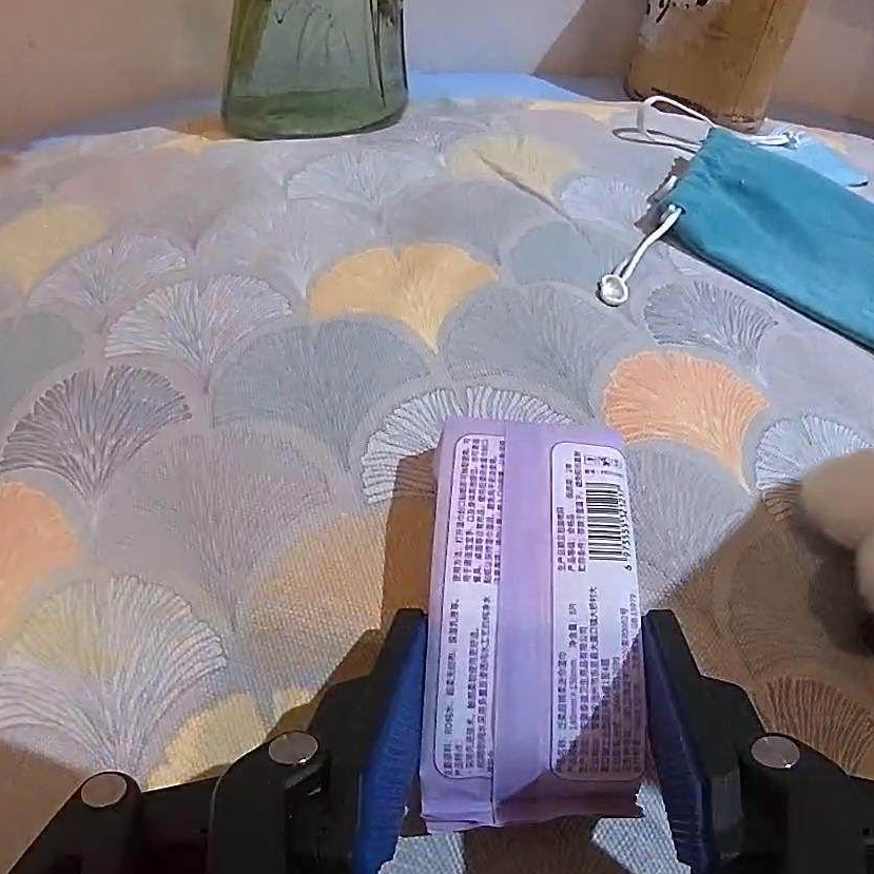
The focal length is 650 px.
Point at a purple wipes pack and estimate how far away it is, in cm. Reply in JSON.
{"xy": [532, 608], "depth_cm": 11.2}
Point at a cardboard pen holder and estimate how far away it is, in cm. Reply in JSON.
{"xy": [715, 20], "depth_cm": 29.1}
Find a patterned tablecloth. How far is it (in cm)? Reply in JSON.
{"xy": [138, 349], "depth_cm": 15.6}
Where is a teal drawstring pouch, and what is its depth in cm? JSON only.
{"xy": [801, 258], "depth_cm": 24.6}
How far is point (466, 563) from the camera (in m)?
0.12
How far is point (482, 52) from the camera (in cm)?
33.5
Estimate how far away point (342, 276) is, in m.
0.19
